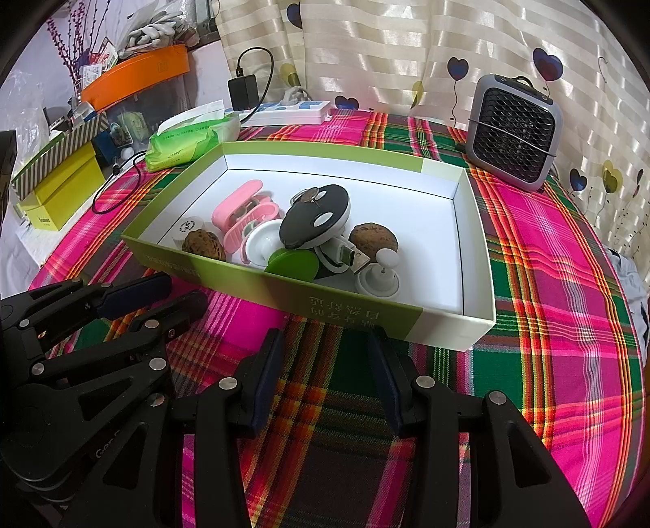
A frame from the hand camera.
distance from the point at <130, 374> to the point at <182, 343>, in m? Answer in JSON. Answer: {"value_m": 0.063}
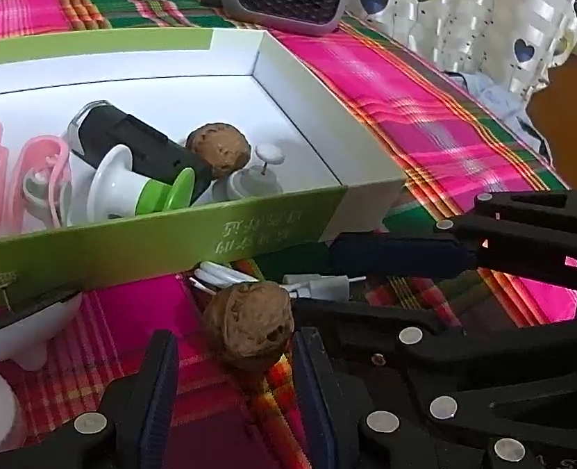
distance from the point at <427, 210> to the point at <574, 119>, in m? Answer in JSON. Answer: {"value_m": 0.879}
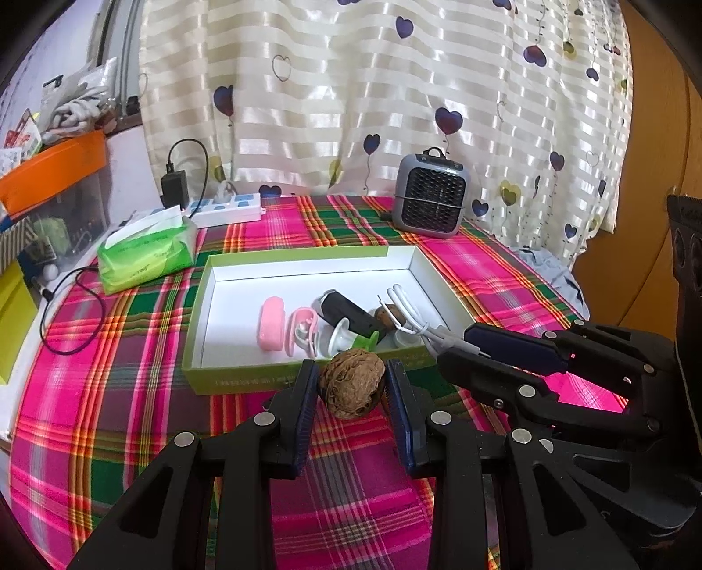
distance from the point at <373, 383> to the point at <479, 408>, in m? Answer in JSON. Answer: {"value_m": 0.144}
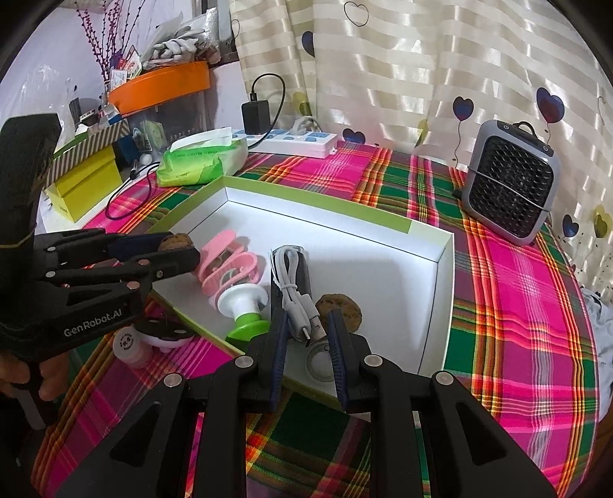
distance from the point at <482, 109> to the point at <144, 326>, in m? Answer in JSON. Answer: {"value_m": 0.510}
